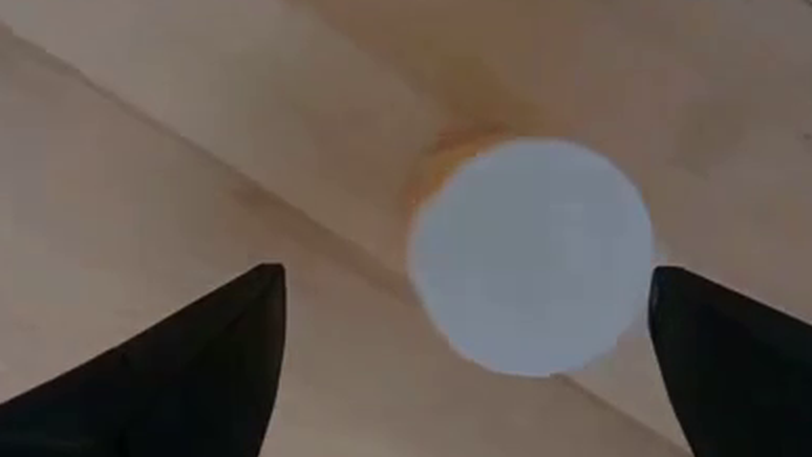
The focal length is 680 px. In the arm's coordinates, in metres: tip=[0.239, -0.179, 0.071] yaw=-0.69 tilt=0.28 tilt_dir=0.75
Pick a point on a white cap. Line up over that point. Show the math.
White cap: at (531, 256)
Spot straight below the gripper: (469, 277)
Error right in the picture ≈ 0.012 m
Error up in the picture ≈ 0.003 m
Picture right, in the arm's axes = (cos(yaw), sin(yaw)) = (cos(-0.69), sin(-0.69)) = (0.771, -0.637)
Picture up, in the arm's axes = (-sin(yaw), cos(yaw)) = (0.637, 0.771)
Move = error right × picture right + error up × picture up = 0.012 × (0.771, -0.637) + 0.003 × (0.637, 0.771) = (0.011, -0.005) m
Goal = tip + move = (0.239, -0.179) + (0.011, -0.005) = (0.250, -0.184) m
Length of the move = √(0.011² + (-0.005)²) = 0.012 m
Already lined up (within 0.02 m)? 0.012 < 0.02, so yes
